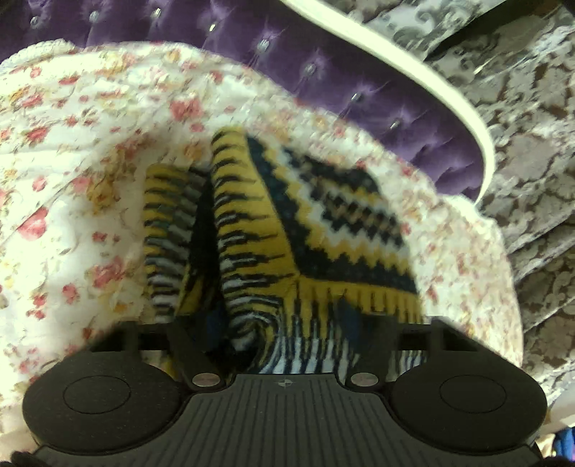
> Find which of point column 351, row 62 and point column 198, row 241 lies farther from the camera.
point column 351, row 62
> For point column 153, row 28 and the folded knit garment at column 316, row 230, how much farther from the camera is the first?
~10.9 cm
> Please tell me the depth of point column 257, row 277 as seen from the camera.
~13.4 cm
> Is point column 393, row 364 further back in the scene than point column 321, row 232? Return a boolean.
false
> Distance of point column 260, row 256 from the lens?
~14.1 cm
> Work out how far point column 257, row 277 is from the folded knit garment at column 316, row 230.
~5.8 cm
